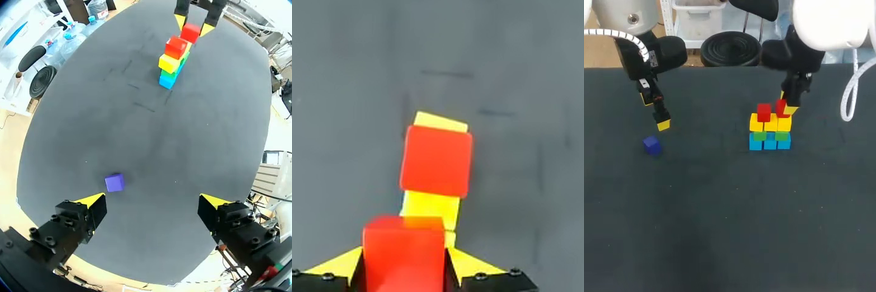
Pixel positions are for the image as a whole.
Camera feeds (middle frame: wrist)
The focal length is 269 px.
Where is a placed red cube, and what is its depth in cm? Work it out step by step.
Position in the image: (437, 160)
Edges: (404, 154), (471, 164)
Size in the image = √((471 - 404)² + (164 - 154)²) = 68 px
Real size ≈ 3.0 cm
Distance from the camera = focal length · real size / size in the image = 269 · 3.0 / 68 = 11.9 cm
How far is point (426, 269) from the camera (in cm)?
10.0
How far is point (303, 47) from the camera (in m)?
0.262
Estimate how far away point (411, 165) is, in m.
0.118
